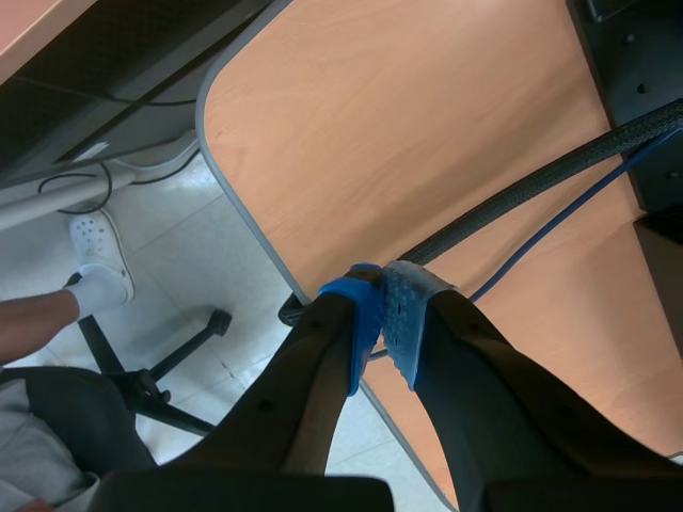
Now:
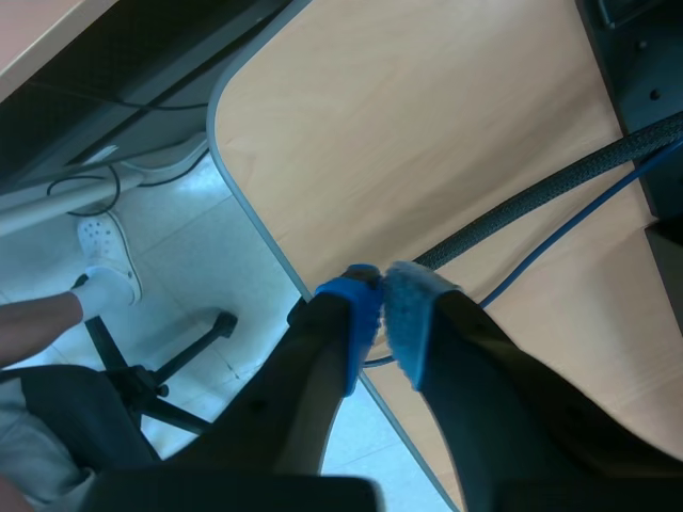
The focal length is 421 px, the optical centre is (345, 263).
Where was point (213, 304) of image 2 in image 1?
[207, 302]
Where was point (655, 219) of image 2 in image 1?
[644, 212]
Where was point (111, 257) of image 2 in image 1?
[104, 255]
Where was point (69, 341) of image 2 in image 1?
[64, 341]
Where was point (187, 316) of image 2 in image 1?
[181, 314]
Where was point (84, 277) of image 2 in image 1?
[77, 276]
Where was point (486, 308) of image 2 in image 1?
[476, 303]
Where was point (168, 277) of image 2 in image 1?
[161, 275]
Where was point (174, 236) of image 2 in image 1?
[167, 234]
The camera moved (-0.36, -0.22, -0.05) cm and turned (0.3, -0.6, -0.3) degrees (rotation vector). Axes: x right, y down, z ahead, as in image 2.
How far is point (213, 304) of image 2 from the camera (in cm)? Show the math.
In image 1: (207, 302)
Lens distortion: small
With the camera's turn undone = (207, 302) rotated by (-0.3, 0.6, 0.3) degrees = (212, 303)
Parallax in x = 212 - 213 = -1 px, too small to triangulate
Depth: about 123.0 cm
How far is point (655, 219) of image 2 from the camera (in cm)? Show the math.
In image 1: (644, 212)
Lens distortion: small
With the camera's turn undone = (644, 212) rotated by (-0.3, 0.6, 0.3) degrees = (651, 215)
Parallax in x = 651 - 655 = -4 px, too small to triangulate
Depth: about 27.5 cm
